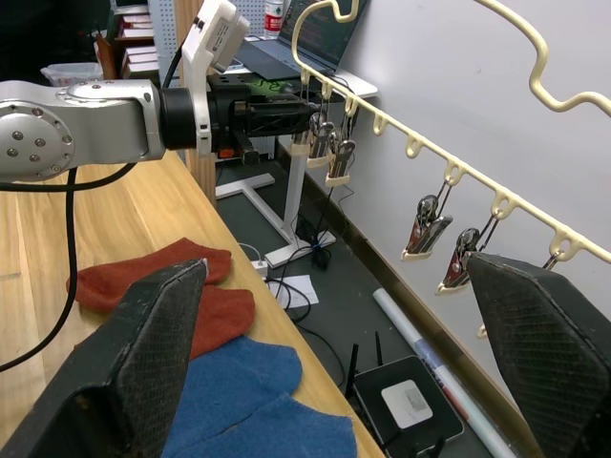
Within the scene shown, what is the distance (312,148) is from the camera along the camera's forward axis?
37.7 centimetres

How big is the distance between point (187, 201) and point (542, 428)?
1.902 ft

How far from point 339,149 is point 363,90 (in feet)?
2.768

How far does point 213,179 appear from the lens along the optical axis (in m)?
0.702

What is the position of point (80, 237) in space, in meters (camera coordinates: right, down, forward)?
(-0.308, 0.018, 0.506)

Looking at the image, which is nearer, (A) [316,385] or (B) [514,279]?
(B) [514,279]

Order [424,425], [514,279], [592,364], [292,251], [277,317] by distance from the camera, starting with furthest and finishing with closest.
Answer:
[292,251], [424,425], [277,317], [514,279], [592,364]

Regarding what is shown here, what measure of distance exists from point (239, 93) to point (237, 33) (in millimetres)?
48

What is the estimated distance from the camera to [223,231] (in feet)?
1.823

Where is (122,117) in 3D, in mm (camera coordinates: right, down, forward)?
(-138, -80, 280)

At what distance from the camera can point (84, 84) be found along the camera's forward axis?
10.91 inches

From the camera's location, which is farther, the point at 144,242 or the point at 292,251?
the point at 292,251

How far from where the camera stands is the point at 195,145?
331mm

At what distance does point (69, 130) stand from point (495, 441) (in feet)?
3.872

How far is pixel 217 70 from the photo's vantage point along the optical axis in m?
0.336

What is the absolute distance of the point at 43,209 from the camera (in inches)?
21.20

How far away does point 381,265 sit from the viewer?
132.4 centimetres

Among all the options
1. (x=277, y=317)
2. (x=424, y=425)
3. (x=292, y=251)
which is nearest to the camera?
(x=277, y=317)

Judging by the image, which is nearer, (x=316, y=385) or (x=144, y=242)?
(x=316, y=385)

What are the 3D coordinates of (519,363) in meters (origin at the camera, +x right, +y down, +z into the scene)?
(0.047, 0.030, 0.080)

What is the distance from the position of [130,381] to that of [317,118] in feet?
1.060

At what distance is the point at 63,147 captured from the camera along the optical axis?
0.258m
